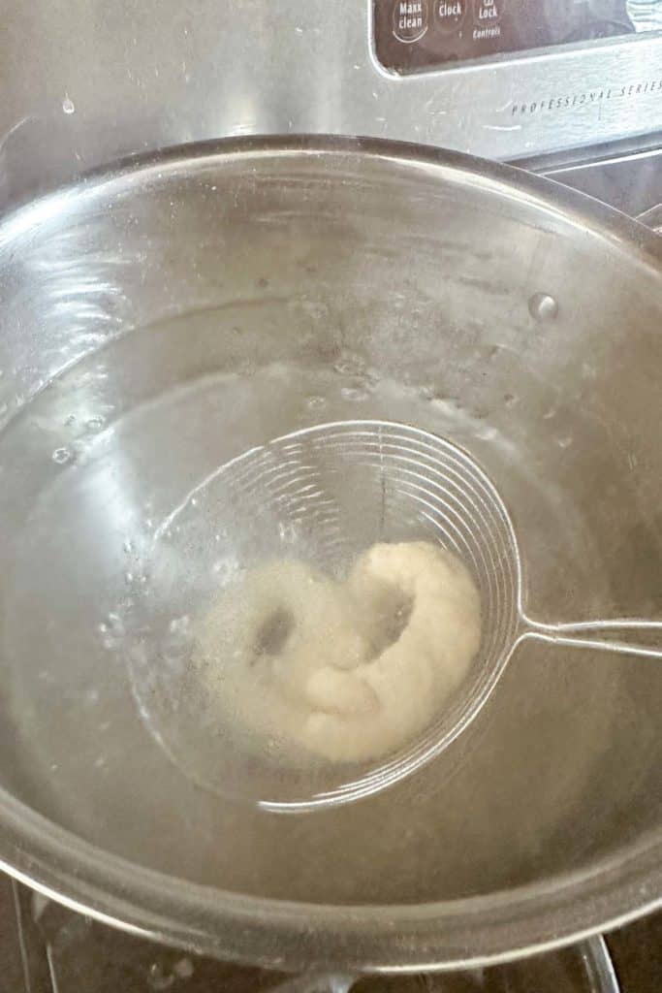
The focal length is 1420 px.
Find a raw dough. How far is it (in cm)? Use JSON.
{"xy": [341, 651], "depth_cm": 50.8}
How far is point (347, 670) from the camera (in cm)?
50.0
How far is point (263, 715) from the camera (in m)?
0.490
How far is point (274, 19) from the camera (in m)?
0.504
